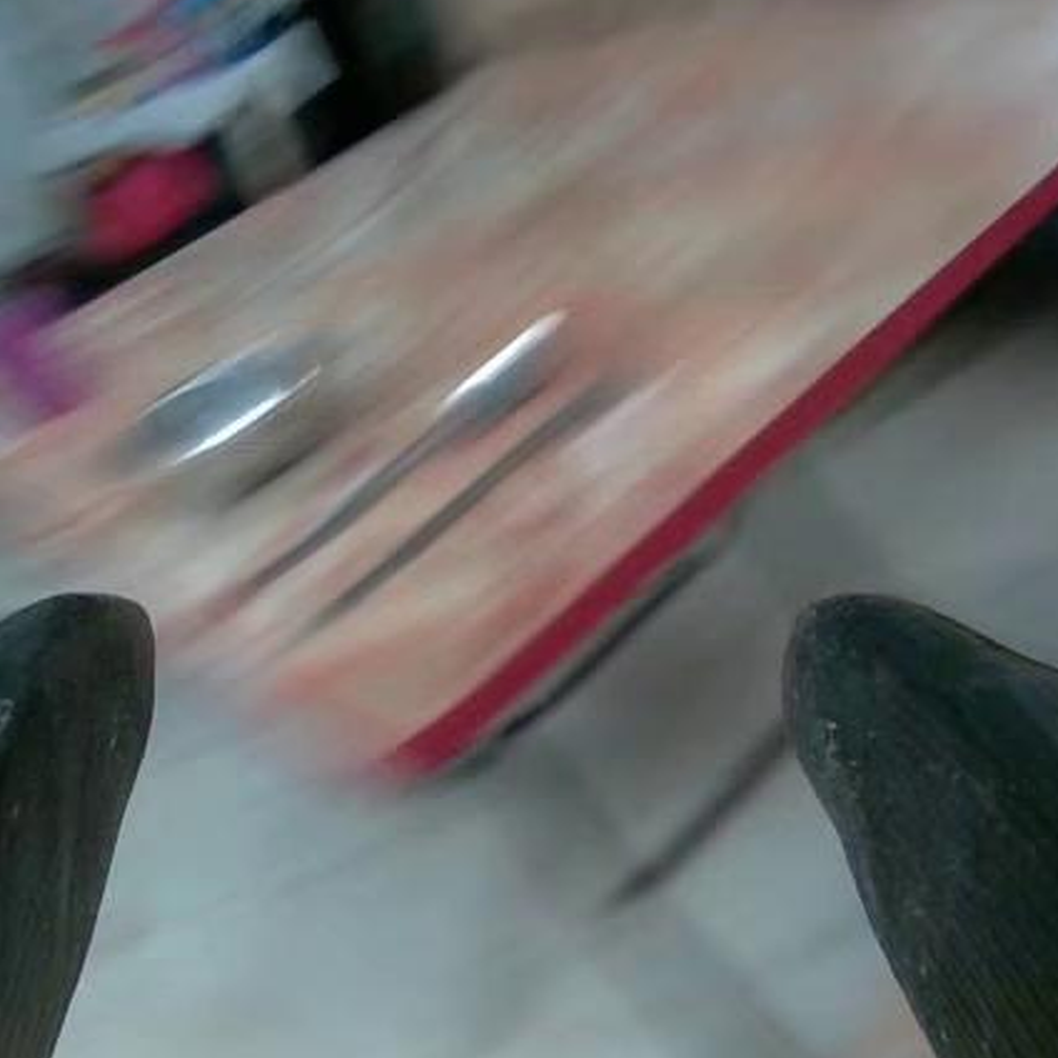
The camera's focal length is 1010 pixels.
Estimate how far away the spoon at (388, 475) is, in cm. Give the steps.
True span ≈ 18.1 cm
Opposite edges: (242, 594), (552, 343)
Span in pixels = √((552 − 242)² + (594 − 343)²) = 399 px
Depth = focal length × true span ÷ span in pixels = 1010 × 18.1 ÷ 399 = 45.8 cm
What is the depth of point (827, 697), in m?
0.092
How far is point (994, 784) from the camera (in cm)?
6.7
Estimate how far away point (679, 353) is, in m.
0.437
